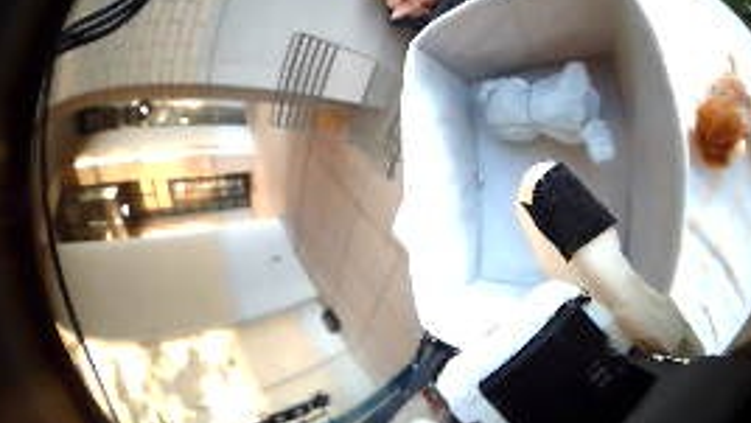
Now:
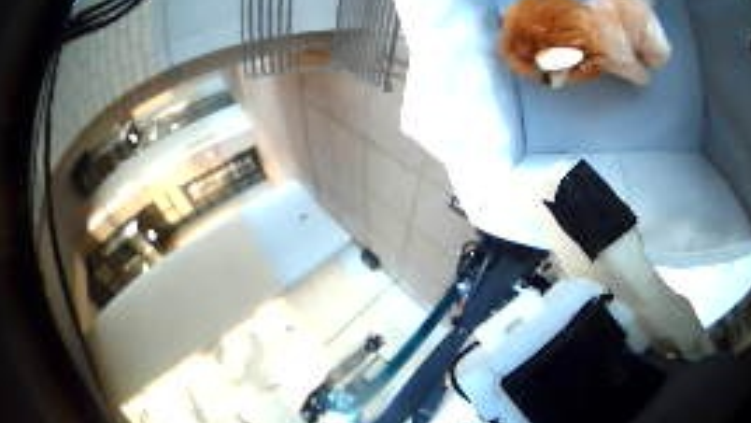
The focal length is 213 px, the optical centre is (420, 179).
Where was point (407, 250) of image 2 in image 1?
[372, 321]
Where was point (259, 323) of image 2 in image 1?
[204, 344]
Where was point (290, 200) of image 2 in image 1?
[267, 237]
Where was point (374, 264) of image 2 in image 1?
[333, 327]
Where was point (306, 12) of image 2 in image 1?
[339, 83]
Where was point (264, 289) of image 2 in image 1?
[217, 315]
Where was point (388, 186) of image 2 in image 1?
[368, 254]
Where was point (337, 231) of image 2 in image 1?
[306, 283]
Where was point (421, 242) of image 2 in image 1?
[388, 316]
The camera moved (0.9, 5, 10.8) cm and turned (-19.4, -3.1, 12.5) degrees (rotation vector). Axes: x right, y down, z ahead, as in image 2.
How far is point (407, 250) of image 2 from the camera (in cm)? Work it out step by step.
Match in image 1: (372, 321)
Lens distortion: too large to triangulate
Depth: about 232.4 cm
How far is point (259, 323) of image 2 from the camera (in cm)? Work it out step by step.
Match in image 1: (204, 344)
Lens distortion: too large to triangulate
Depth: about 212.0 cm
